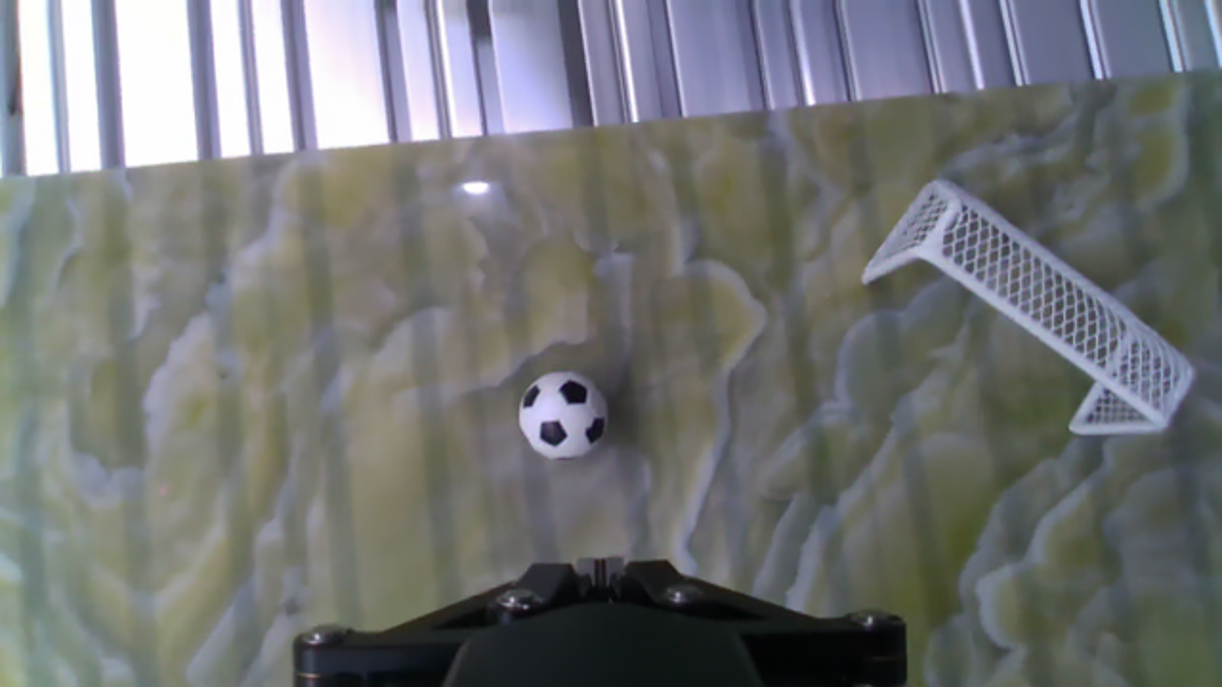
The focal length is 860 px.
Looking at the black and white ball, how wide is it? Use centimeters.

3.3

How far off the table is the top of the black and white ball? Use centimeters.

3.5

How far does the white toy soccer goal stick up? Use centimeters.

6.6

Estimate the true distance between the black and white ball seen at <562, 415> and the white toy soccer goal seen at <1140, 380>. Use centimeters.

21.3

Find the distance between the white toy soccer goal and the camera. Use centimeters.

31.7

